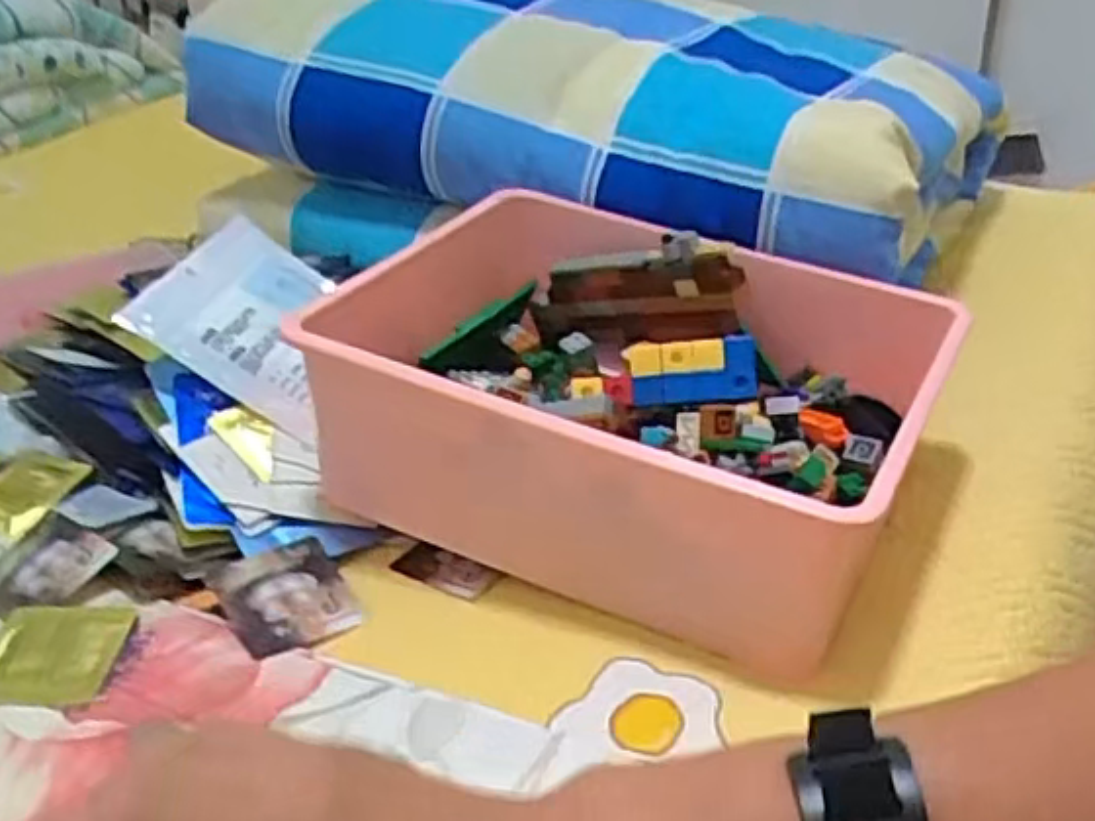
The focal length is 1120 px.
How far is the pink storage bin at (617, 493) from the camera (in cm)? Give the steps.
Edges: (292, 316), (876, 545)
Real size ≈ 35.0 cm
Size in the image = sqrt((876 - 292)^2 + (545 - 316)^2) = 627 px
Depth = focal length * real size / size in the image = 1120 * 35.0 / 627 = 62.5 cm
